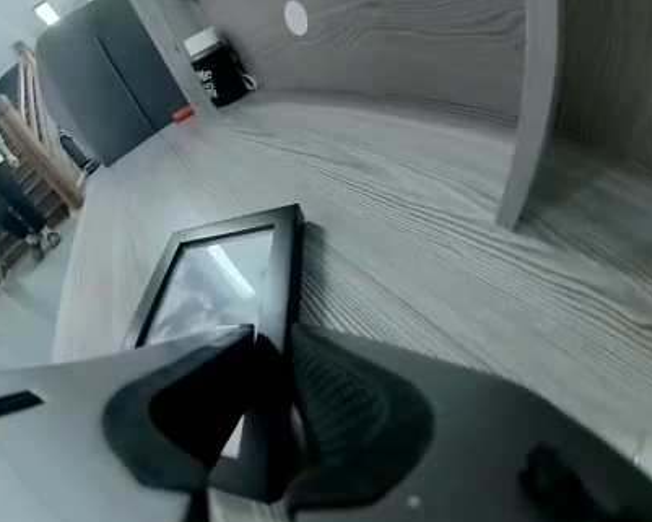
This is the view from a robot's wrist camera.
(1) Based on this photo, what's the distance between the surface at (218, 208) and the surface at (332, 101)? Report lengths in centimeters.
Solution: Estimated: 21.1 cm.
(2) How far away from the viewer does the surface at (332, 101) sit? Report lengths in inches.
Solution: It's 11.1 in away.
